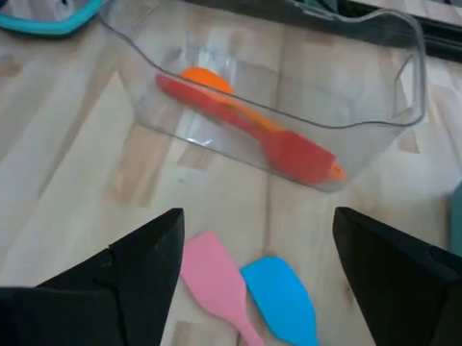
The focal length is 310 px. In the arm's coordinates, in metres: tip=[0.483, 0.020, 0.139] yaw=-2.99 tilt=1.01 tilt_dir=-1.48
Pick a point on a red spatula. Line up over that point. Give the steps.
Red spatula: pixel (254, 135)
Going straight down, the gripper lands at: (231, 316)
Offset right in the picture ≈ 0.013 m
Offset up in the picture ≈ 0.133 m
Picture right, in the arm's axes = (cos(yaw), sin(yaw)) = (cos(-2.99), sin(-2.99)) = (-0.989, -0.151)
Picture up, in the arm's axes = (-sin(yaw), cos(yaw)) = (0.151, -0.989)
Move = offset right × picture right + offset up × picture up = 0.013 × (-0.989, -0.151) + 0.133 × (0.151, -0.989) = (0.007, -0.134) m
Goal = tip + move = (0.483, 0.020) + (0.007, -0.134) = (0.490, -0.114) m
Distance to move = √(0.007² + (-0.134)²) = 0.134 m
Lined up already (within 0.02 m)? 0.134 ≥ 0.02, so no
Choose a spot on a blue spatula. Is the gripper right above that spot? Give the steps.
Blue spatula: pixel (277, 294)
Going straight down, the gripper lands at: (231, 316)
Offset right in the picture ≈ 0.034 m
Offset up in the picture ≈ 0.015 m
Picture right, in the arm's axes = (cos(yaw), sin(yaw)) = (cos(-2.99), sin(-2.99)) = (-0.989, -0.151)
Picture up, in the arm's axes = (-sin(yaw), cos(yaw)) = (0.151, -0.989)
Move = offset right × picture right + offset up × picture up = 0.034 × (-0.989, -0.151) + 0.015 × (0.151, -0.989) = (-0.031, -0.020) m
Goal = tip + move = (0.483, 0.020) + (-0.031, -0.020) = (0.452, 0.000) m
Distance to move = √((-0.031)² + (-0.020)²) = 0.037 m
Lined up (within 0.02 m)? 0.037 ≥ 0.02, so no
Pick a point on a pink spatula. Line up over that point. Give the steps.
Pink spatula: pixel (213, 265)
Going straight down, the gripper lands at: (231, 316)
Offset right in the picture ≈ -0.015 m
Offset up in the picture ≈ 0.036 m
Picture right, in the arm's axes = (cos(yaw), sin(yaw)) = (cos(-2.99), sin(-2.99)) = (-0.989, -0.151)
Picture up, in the arm's axes = (-sin(yaw), cos(yaw)) = (0.151, -0.989)
Move = offset right × picture right + offset up × picture up = -0.015 × (-0.989, -0.151) + 0.036 × (0.151, -0.989) = (0.020, -0.033) m
Goal = tip + move = (0.483, 0.020) + (0.020, -0.033) = (0.503, -0.013) m
Distance to move = √(0.020² + (-0.033)²) = 0.039 m
Lined up already (within 0.02 m)? 0.039 ≥ 0.02, so no
